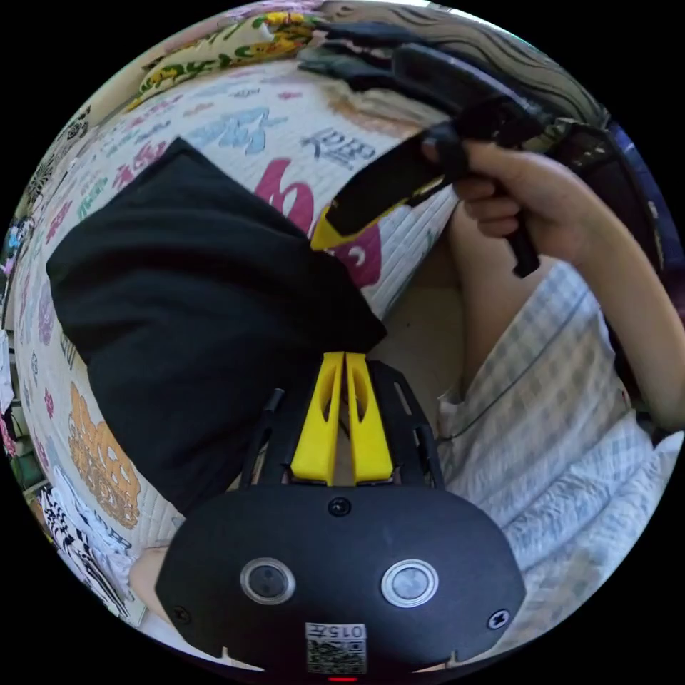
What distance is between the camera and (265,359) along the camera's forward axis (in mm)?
155

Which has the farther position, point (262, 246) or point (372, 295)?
point (372, 295)

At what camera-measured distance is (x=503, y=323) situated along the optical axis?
15.6 centimetres

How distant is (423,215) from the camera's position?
0.664 ft

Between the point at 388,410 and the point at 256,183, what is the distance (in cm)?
24.4

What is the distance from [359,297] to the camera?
0.625ft

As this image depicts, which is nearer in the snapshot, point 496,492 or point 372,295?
point 496,492

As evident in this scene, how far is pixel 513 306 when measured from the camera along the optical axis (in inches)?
5.75

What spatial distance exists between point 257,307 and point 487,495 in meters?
0.24

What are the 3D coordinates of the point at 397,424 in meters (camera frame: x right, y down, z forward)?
(0.021, 0.031, 0.076)

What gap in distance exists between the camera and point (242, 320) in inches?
5.56

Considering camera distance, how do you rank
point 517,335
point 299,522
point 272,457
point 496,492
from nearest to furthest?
point 299,522, point 272,457, point 496,492, point 517,335

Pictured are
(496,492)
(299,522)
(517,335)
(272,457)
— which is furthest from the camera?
(517,335)

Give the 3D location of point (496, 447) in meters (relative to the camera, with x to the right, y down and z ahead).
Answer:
(0.120, 0.079, 0.121)

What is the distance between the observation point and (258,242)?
0.457 feet

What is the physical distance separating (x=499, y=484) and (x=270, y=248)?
0.26 meters

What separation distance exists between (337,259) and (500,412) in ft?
0.65

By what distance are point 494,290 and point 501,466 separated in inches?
6.57

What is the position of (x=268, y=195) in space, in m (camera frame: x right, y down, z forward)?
(-0.079, -0.155, 0.160)

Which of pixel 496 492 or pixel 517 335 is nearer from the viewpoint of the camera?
pixel 496 492

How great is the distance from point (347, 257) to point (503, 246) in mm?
172

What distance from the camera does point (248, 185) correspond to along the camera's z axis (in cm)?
15.5

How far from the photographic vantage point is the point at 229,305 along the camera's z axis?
13.6cm
